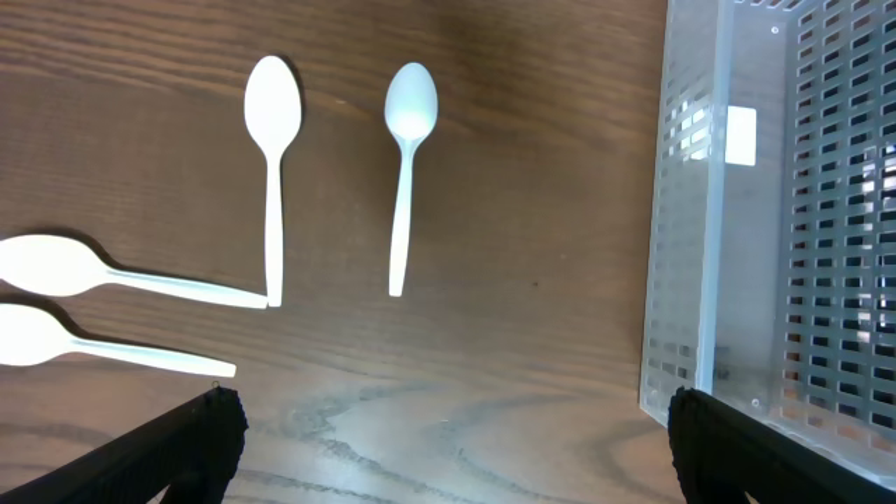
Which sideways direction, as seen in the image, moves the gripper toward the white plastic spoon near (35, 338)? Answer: Left.
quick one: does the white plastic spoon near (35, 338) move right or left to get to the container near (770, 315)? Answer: Right.
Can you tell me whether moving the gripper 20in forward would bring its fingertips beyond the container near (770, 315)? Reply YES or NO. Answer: YES.
